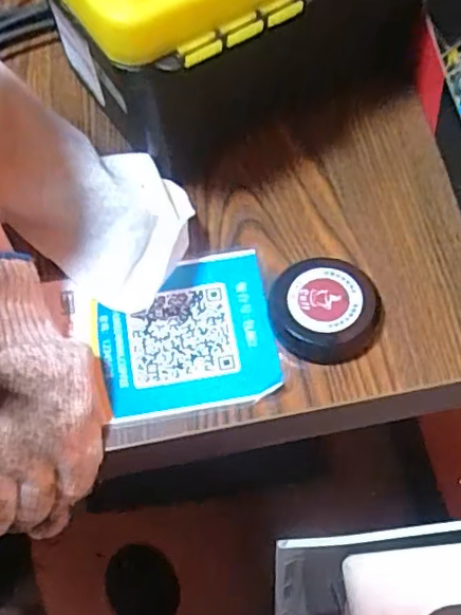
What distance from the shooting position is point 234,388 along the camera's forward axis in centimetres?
31.7

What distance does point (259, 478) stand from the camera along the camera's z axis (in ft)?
2.809

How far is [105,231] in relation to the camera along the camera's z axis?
359mm

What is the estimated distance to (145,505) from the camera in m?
0.822

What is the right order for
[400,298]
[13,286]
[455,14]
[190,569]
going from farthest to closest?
[190,569] > [455,14] > [400,298] > [13,286]

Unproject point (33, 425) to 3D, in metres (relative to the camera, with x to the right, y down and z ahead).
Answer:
(-0.086, 0.054, 0.275)

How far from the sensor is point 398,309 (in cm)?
33.5

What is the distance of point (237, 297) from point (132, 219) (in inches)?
2.81

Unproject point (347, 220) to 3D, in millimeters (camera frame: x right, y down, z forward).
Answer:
(67, -45, 369)

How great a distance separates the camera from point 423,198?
37.0cm

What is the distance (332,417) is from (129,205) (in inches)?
6.28

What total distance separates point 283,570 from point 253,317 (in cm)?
39.7

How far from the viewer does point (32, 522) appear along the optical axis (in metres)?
0.292

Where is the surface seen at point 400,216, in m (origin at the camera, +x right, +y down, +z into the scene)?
(0.096, -0.048, 0.366)

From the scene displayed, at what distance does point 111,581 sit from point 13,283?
0.579 metres

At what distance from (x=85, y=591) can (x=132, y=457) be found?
52.3 cm

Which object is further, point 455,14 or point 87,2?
point 455,14

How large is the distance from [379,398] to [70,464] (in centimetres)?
15.3

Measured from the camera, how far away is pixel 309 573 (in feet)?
2.059

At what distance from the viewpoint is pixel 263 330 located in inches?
13.14

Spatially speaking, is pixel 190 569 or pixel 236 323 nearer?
pixel 236 323

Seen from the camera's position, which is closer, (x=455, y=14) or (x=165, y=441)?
(x=165, y=441)

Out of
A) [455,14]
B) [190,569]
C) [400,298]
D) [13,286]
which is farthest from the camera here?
[190,569]
